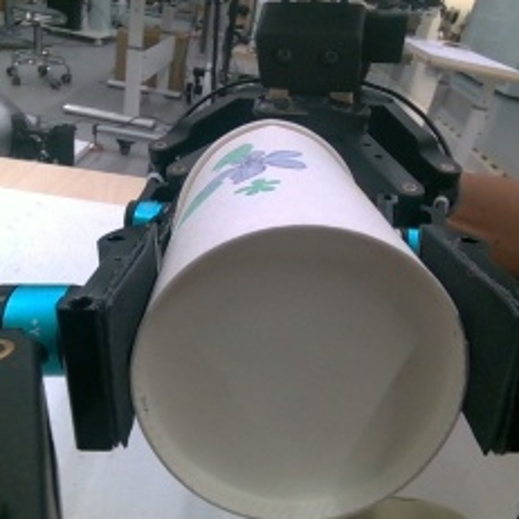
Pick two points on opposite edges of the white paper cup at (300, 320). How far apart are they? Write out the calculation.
Real size ≈ 5.3 cm
Opposite edges: (148, 440), (401, 242)
Size in the image = sqrt((401 - 148)^2 + (440 - 242)^2) = 321 px
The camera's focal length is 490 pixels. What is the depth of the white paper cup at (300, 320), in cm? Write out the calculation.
Distance from the camera = focal length * real size / size in the image = 490 * 5.3 / 321 = 8.1 cm
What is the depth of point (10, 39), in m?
3.806
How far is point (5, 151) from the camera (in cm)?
183.0
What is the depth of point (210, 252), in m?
0.073
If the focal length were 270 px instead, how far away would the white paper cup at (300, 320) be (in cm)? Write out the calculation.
Distance from the camera = focal length * real size / size in the image = 270 * 5.3 / 321 = 4.5 cm
